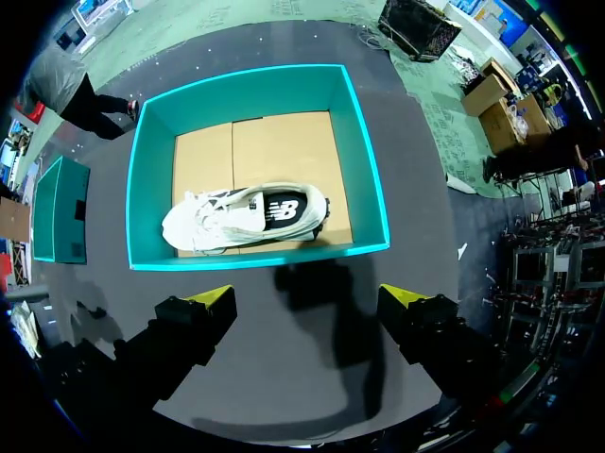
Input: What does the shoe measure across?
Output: 3.1 inches
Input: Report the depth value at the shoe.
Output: 10.6 inches
